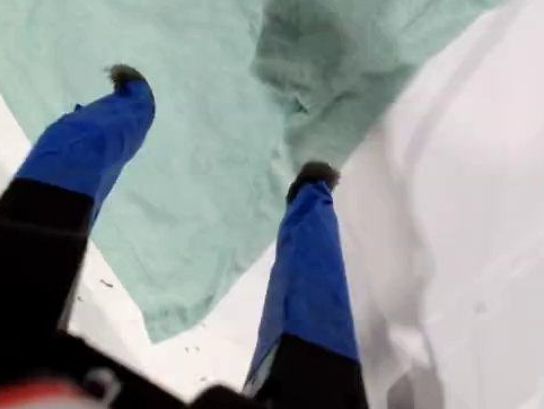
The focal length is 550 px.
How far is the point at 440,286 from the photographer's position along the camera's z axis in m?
0.313

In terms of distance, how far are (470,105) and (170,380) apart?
289 millimetres

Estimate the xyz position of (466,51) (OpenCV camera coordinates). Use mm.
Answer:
(93, -73, 264)

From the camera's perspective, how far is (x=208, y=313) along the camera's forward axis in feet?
1.261

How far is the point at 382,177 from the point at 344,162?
0.90 inches

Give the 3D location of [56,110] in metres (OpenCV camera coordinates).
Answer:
(-0.136, -0.060, 0.358)

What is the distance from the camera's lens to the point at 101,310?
0.417 metres

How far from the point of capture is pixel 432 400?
34.0 centimetres

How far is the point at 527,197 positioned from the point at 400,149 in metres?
0.068

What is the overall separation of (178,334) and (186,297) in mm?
33

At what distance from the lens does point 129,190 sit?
0.365m

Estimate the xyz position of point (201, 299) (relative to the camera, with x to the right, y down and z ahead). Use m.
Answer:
(-0.049, 0.066, 0.382)

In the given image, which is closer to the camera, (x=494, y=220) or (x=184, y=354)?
(x=494, y=220)

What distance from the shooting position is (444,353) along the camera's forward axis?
12.80 inches

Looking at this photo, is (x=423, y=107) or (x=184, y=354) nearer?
(x=423, y=107)

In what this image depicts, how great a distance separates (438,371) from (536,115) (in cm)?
16.2

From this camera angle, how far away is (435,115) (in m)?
0.282

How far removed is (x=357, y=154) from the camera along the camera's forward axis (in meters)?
0.309

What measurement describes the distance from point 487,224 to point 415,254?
4.5 centimetres

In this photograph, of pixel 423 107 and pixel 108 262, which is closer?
pixel 423 107

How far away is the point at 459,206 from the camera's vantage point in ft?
0.960
